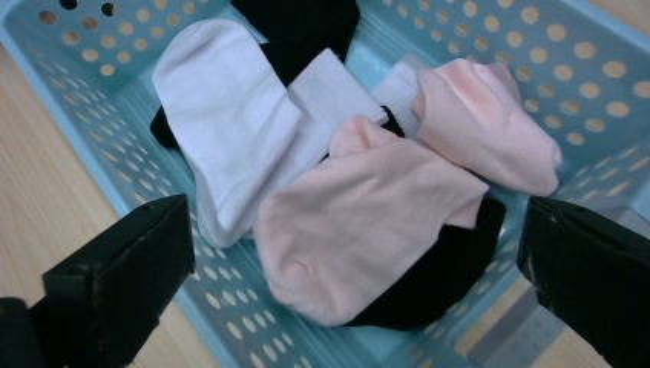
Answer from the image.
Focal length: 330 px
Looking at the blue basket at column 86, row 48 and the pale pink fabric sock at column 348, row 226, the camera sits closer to the pale pink fabric sock.
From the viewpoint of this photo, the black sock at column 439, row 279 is 17.5 cm away.
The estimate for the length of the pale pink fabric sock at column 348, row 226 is 10.7 cm.
